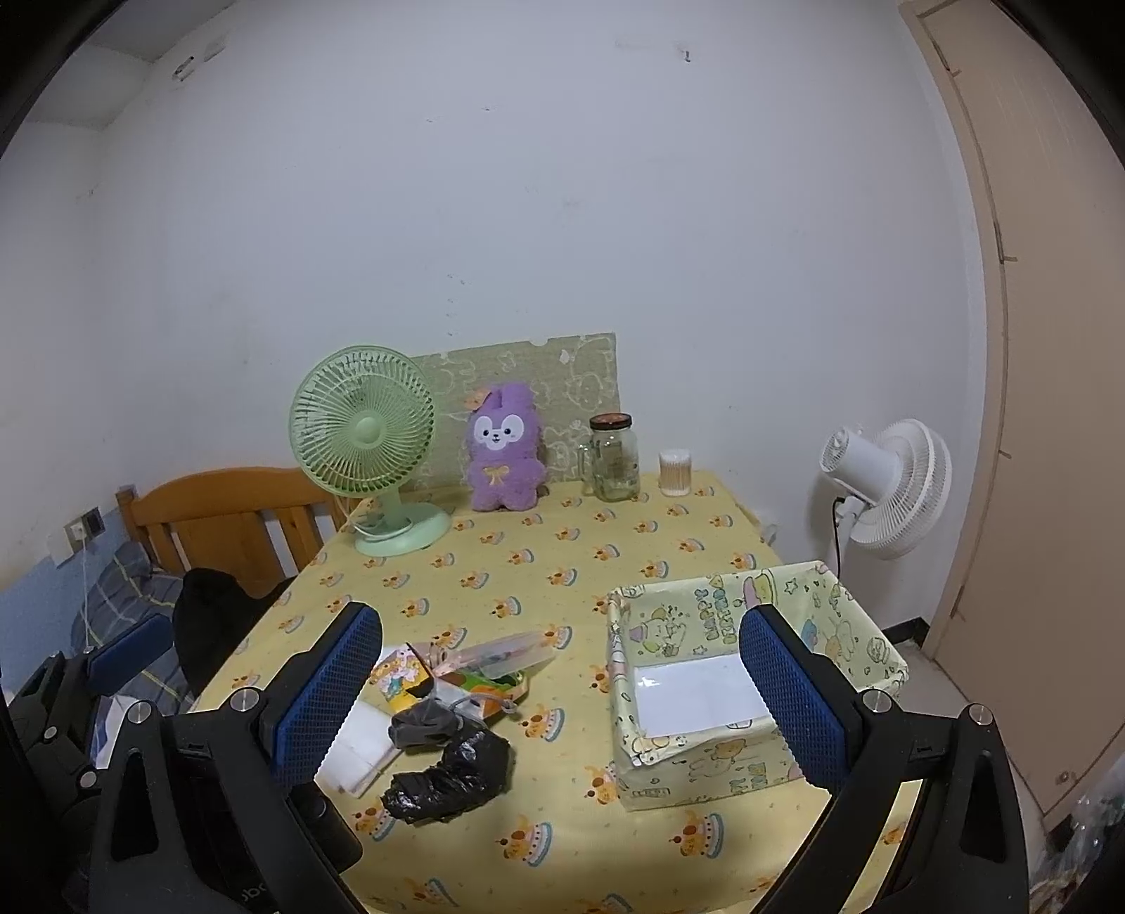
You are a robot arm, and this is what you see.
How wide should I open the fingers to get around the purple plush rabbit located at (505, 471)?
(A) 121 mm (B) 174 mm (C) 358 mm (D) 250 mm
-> A
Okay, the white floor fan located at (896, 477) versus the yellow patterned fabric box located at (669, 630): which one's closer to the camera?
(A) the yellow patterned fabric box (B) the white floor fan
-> A
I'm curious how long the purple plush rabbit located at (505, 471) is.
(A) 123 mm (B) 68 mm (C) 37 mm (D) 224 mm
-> D
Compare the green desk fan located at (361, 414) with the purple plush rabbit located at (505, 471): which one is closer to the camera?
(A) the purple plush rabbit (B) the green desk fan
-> B
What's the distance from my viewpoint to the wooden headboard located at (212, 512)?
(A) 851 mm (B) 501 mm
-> A
